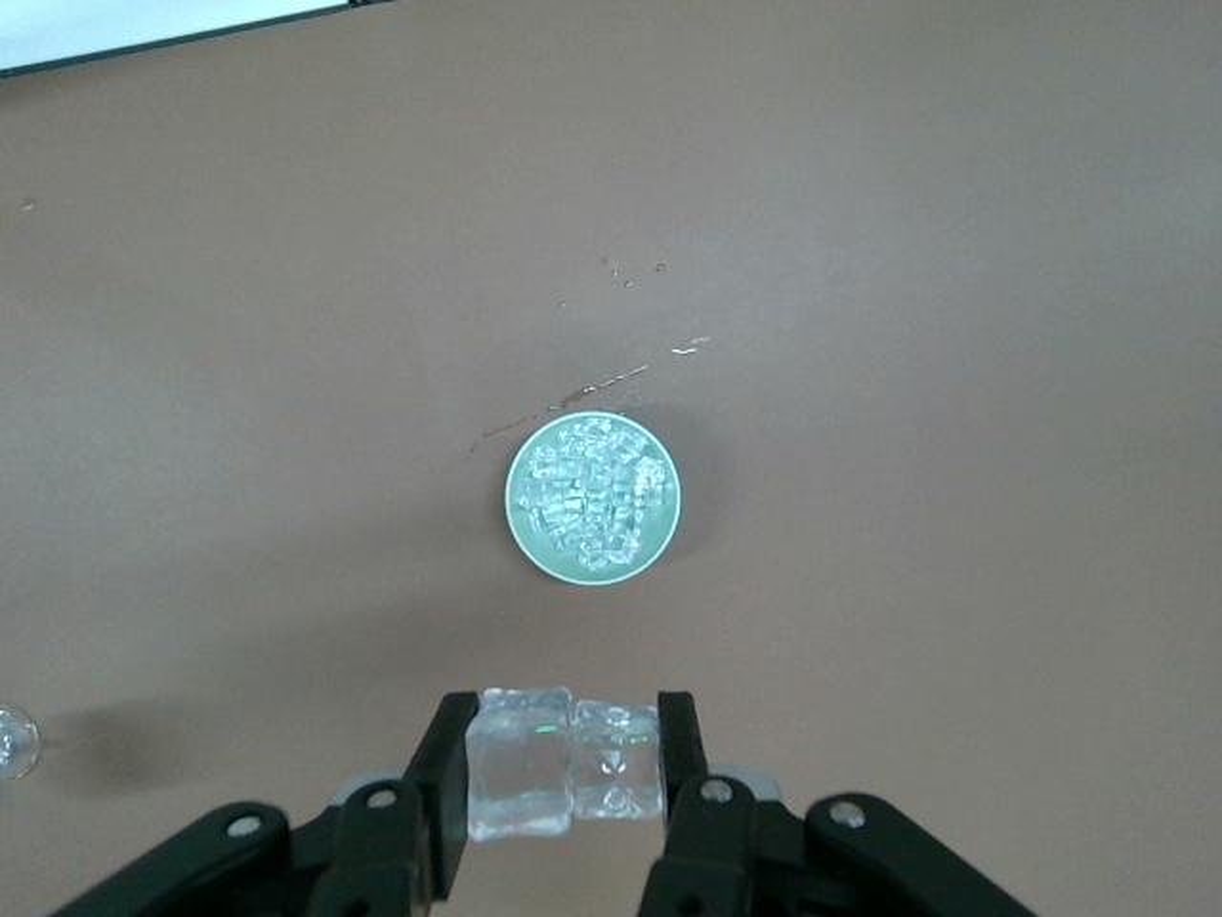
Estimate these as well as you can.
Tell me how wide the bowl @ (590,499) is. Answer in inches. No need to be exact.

5

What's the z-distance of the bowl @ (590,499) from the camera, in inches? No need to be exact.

23

